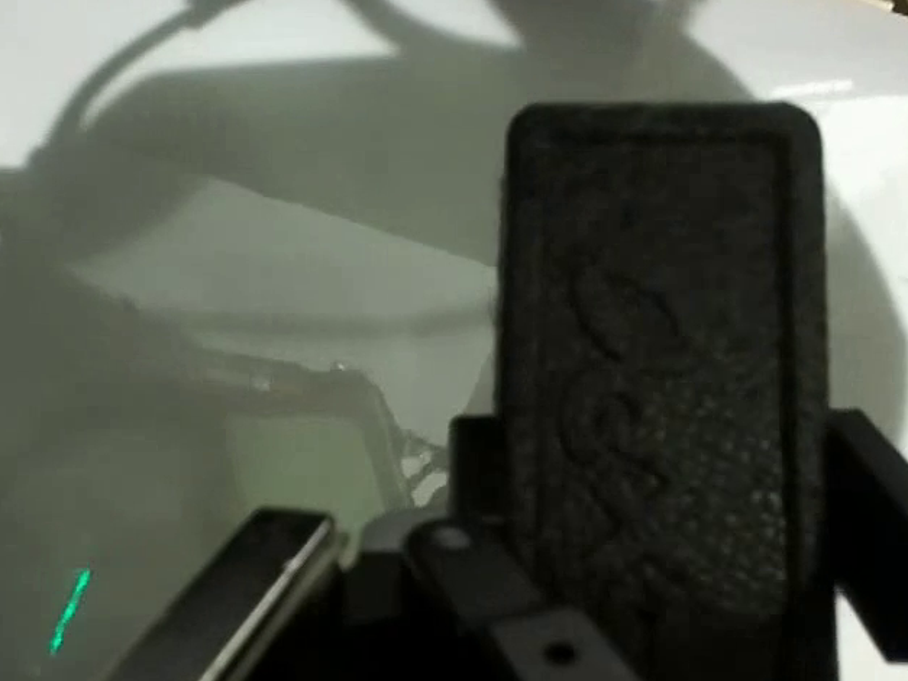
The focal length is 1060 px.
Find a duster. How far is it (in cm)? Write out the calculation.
Location: (662, 284)
Edge pixels: (495, 406), (827, 402)
Size in pixels = √((827 − 495)² + (406 − 402)²) = 332 px
Physical size ≈ 4.8 cm
Distance from the camera = focal length × physical size ÷ size in pixels = 1060 × 4.8 ÷ 332 = 15.3 cm
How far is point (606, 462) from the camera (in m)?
0.152
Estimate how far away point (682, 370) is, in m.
0.157
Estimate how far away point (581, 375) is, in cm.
15.6
